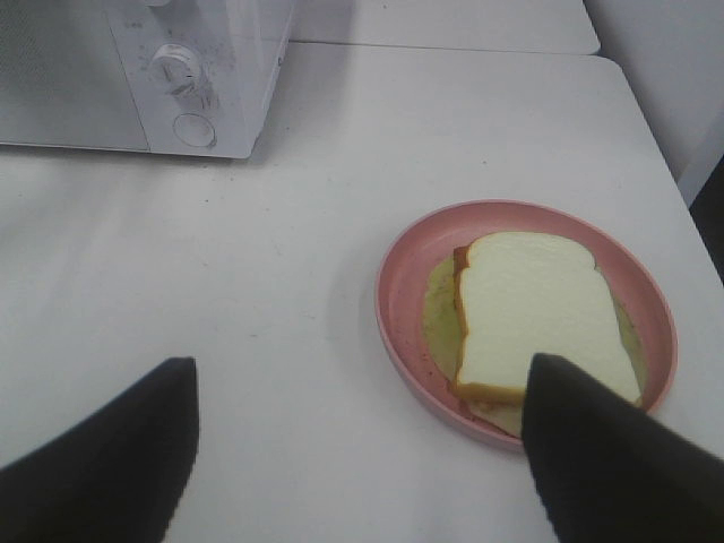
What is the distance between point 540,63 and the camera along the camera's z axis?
0.678 m

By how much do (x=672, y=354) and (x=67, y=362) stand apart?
1.352 feet

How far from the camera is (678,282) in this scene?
46.0 centimetres

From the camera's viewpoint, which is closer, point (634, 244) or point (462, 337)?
point (462, 337)

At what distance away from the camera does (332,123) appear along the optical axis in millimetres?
592

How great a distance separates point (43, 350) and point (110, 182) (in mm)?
178

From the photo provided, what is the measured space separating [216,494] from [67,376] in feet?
0.460

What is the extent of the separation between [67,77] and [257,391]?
308mm

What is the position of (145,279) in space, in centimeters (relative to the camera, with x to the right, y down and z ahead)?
(-17.2, 2.4, 45.1)

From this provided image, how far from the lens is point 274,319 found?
0.428 m

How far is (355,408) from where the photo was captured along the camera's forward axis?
0.380 metres

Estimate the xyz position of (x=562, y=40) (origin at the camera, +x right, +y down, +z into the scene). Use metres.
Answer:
(0.252, -0.263, 0.715)

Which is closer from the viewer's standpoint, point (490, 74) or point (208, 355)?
point (208, 355)

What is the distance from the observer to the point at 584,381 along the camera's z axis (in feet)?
0.338

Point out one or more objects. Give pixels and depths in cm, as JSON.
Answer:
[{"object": "sandwich", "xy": [532, 311], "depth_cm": 37.5}, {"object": "pink plate", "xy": [396, 266], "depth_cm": 43.9}]

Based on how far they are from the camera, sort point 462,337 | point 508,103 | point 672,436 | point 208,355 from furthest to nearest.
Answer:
point 508,103 → point 208,355 → point 462,337 → point 672,436

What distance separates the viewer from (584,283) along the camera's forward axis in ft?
1.280

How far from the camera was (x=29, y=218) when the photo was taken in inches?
19.38
